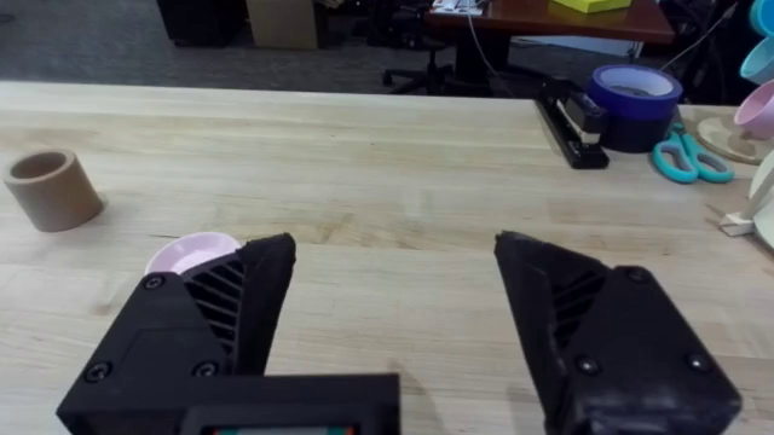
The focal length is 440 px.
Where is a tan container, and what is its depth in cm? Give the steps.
Position in the image: (52, 190)
Endpoints: (31, 153), (74, 227)
Apparent size = sqrt((74 - 31)**2 + (227 - 153)**2) = 86 px
True size ~ 8.0 cm
Distance = focal length * true size / apparent size = 440 * 8.0 / 86 = 40.9 cm
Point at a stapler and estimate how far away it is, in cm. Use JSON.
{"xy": [575, 121], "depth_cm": 51.2}
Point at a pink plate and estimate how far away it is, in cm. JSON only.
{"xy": [188, 254], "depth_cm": 39.0}
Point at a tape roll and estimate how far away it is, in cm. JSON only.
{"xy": [635, 91], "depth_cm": 53.5}
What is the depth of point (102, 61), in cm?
298.1
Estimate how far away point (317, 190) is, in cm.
46.9
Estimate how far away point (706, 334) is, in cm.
33.4
